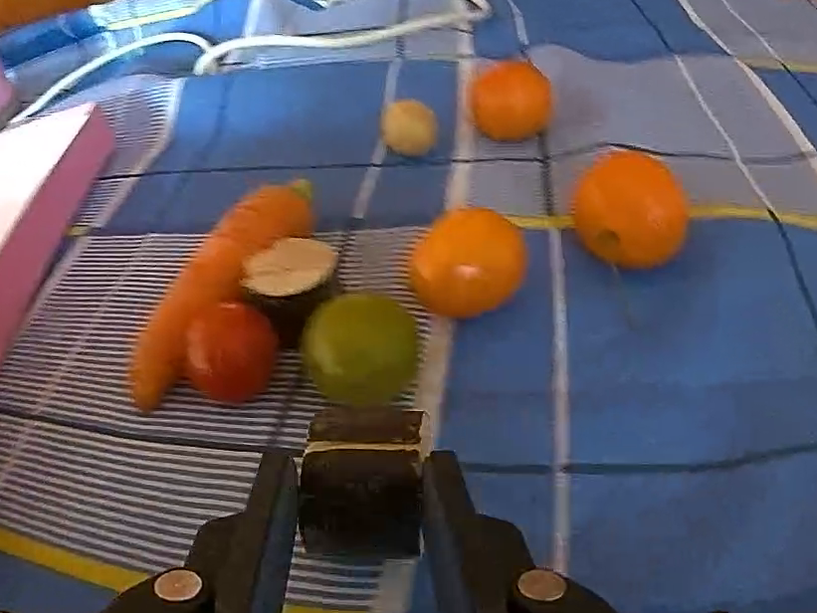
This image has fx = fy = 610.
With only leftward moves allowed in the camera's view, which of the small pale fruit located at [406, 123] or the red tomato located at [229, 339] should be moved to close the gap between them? The small pale fruit.
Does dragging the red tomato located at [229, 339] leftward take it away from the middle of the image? Yes.
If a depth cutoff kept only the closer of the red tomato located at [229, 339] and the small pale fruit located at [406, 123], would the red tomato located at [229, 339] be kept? Yes.
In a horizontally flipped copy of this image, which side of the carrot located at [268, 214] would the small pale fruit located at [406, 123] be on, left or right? Left.
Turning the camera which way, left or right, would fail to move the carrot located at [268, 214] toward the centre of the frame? Right.
